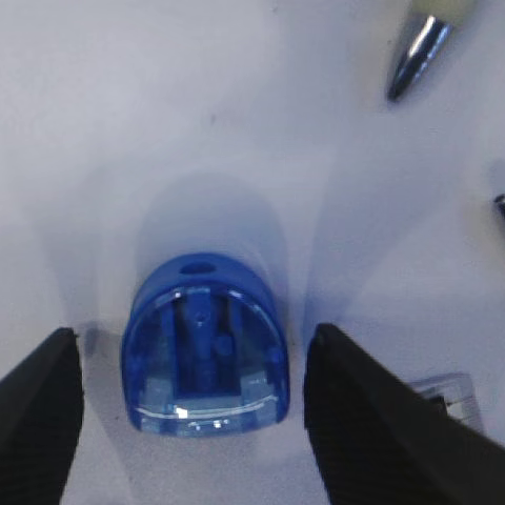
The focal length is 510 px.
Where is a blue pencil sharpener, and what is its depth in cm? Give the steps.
Position in the image: (204, 351)
Endpoints: (194, 255), (211, 434)
Apparent size = √((211 - 194)² + (434 - 255)²) = 180 px
Physical size ≈ 4.1 cm
Depth = focal length · physical size / apparent size = 510 · 4.1 / 180 = 11.6 cm
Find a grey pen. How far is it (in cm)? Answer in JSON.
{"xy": [432, 20], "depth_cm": 10.0}
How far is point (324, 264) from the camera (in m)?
0.12
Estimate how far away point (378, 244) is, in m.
0.12
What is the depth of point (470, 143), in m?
0.11
